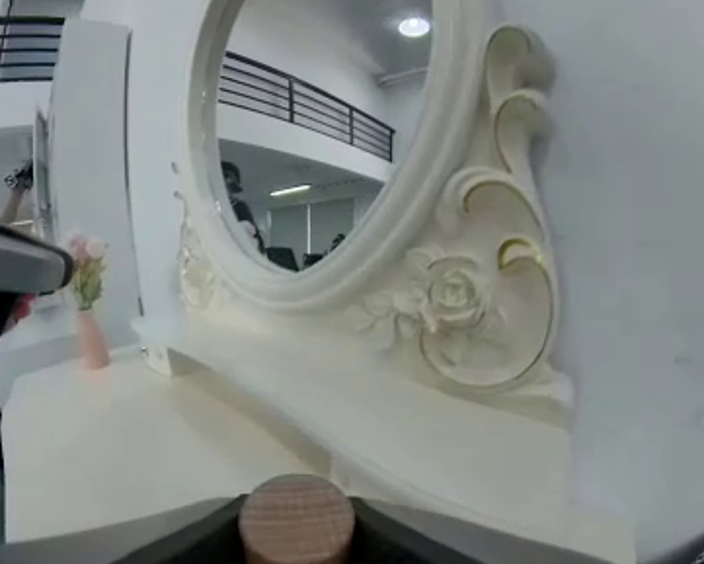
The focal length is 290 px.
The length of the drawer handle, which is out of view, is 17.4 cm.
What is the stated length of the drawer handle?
The stated length of the drawer handle is 17.4 cm.

Please give distance of the round wooden stopper located at 295,535 from pixel 531,508. [mm] No need to be exact. Reply in plain English.
Straight line: 164 millimeters.

Which of these two is further from the camera: pixel 299,321, the round wooden stopper located at 295,535? Reply in plain English.
Pixel 299,321, it's more distant.

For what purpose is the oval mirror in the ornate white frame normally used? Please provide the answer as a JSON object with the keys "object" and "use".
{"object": "mirror", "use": "viewing one's reflection"}

What is the depth separation between pixel 531,508 and pixel 515,420, the farther of the two, in mm? No need to be exact. Reply in plain English.
Around 100 millimeters deeper.

How far does pixel 519,498 lie from the point of view of this shot, in mm? No need to be exact. Reply in plain English.
The depth is 146 millimeters.

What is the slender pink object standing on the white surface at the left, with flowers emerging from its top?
The slender pink object is a vase.

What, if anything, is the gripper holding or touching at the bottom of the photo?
The gripper appears to be holding an object with a round, brown, wood-grained top.

